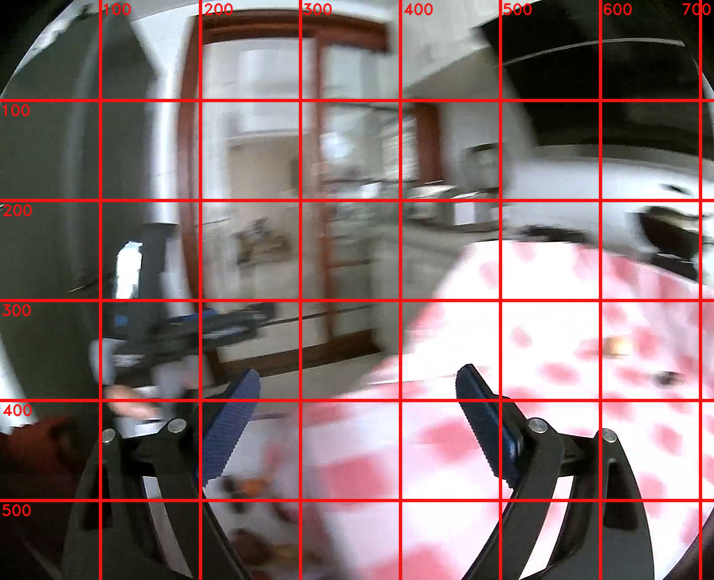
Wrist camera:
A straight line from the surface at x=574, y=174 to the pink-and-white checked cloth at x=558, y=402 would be 1.015 metres long.
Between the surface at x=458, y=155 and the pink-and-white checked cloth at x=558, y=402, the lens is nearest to the pink-and-white checked cloth at x=558, y=402.
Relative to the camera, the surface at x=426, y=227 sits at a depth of 1.311 metres.
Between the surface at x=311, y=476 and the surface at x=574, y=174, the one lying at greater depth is the surface at x=574, y=174.
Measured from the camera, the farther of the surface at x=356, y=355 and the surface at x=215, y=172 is the surface at x=356, y=355.
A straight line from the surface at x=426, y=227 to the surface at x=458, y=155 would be 0.582 metres long.
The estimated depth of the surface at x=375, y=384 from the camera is 0.374 metres.
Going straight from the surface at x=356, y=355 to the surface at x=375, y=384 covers 1.374 metres.
